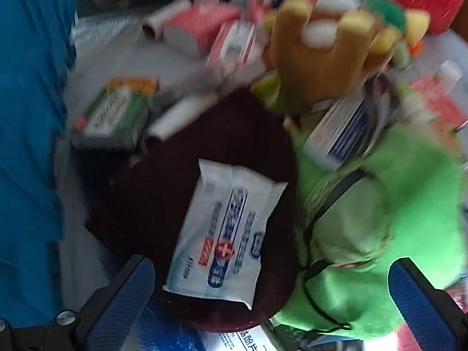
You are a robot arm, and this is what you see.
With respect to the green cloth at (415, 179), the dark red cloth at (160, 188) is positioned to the left in the frame.
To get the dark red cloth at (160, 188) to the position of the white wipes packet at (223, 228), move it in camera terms 50 mm right, 31 mm down and 1 mm forward.
